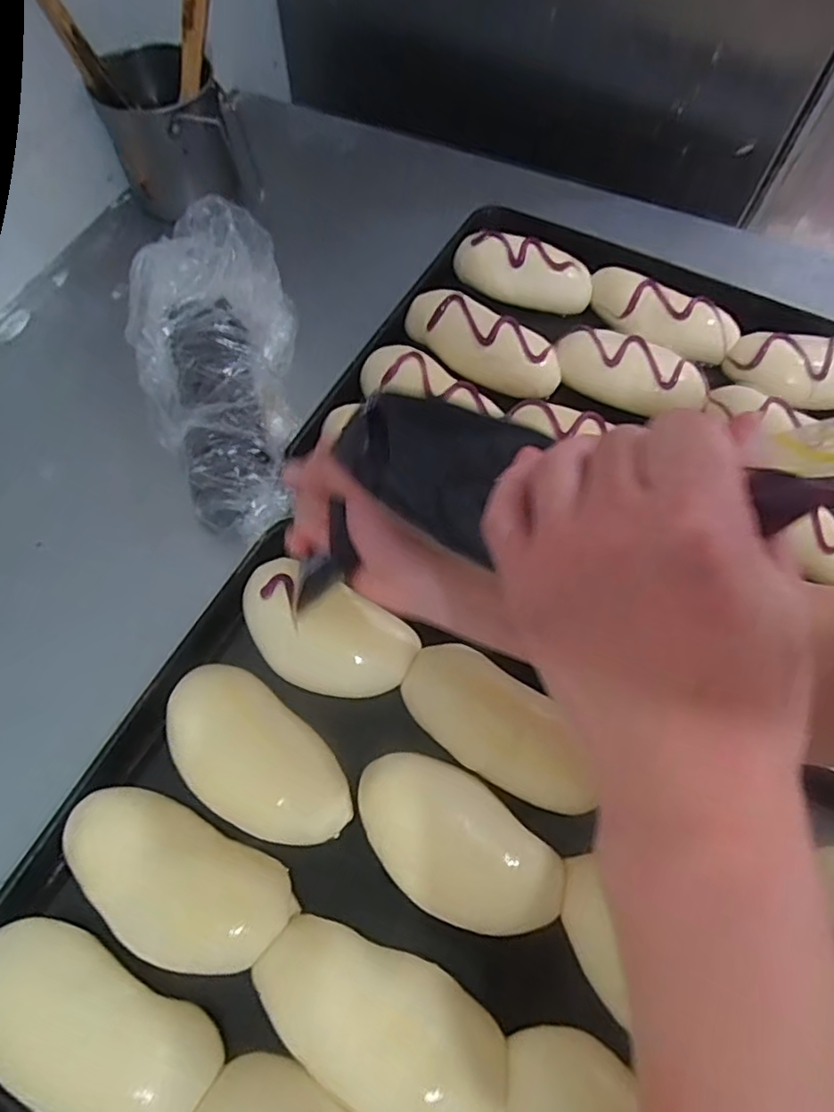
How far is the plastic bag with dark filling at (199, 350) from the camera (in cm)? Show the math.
Edge pixels: (177, 221), (273, 525)
Real size ≈ 26.7 cm
Apparent size = √((273 − 177)² + (525 − 221)²) = 319 px
Focal length ≈ 610 px
Depth = focal length × real size ÷ apparent size = 610 × 26.7 ÷ 319 = 51.1 cm
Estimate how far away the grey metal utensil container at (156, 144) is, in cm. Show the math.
Edge pixels: (121, 51), (176, 221)
Real size ≈ 19.0 cm
Apparent size = √((176 − 121)² + (221 − 51)²) = 179 px
Depth = focal length × real size ÷ apparent size = 610 × 19.0 ÷ 179 = 64.7 cm
